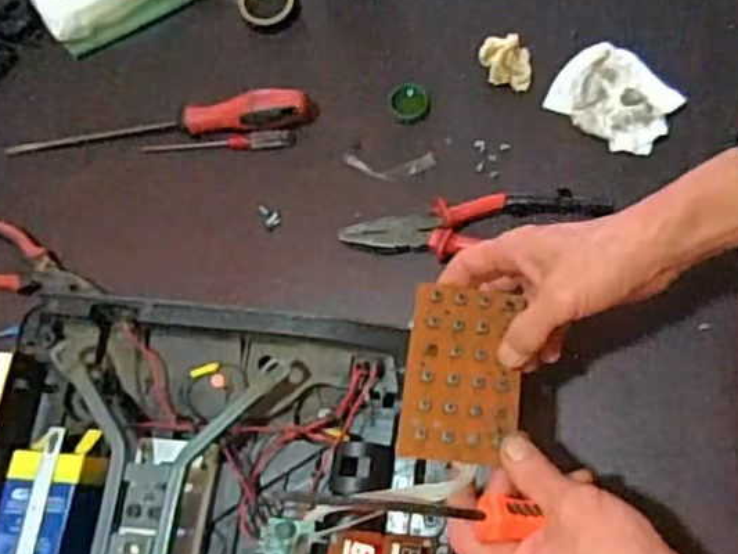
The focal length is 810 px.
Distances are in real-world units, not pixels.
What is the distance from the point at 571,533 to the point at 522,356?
0.11 m

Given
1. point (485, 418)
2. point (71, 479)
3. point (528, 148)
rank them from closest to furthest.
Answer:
point (485, 418), point (71, 479), point (528, 148)

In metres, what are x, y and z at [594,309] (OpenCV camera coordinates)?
(0.131, 0.019, 0.455)

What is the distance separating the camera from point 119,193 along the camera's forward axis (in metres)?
0.72

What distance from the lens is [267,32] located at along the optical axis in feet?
2.42

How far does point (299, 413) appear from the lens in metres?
0.62

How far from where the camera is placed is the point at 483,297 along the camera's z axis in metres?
0.52

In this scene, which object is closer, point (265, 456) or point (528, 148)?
point (265, 456)

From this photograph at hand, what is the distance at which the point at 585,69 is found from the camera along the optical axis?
0.66m

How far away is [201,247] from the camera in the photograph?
0.70m

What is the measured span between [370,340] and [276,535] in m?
0.14

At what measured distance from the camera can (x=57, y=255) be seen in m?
0.72

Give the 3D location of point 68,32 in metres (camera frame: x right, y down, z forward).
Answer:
(-0.244, -0.206, 0.741)

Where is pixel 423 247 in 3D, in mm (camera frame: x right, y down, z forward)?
(45, -24, 645)

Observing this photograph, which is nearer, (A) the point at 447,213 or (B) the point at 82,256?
(A) the point at 447,213

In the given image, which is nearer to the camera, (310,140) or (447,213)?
(447,213)

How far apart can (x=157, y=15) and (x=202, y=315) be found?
29.8cm

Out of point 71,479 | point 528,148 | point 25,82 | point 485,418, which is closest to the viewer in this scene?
point 485,418

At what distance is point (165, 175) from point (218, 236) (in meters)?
0.07

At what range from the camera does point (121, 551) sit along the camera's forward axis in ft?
1.87

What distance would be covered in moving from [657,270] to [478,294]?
0.12 meters

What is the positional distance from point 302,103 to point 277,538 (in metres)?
0.33

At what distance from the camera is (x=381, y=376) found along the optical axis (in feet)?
1.94
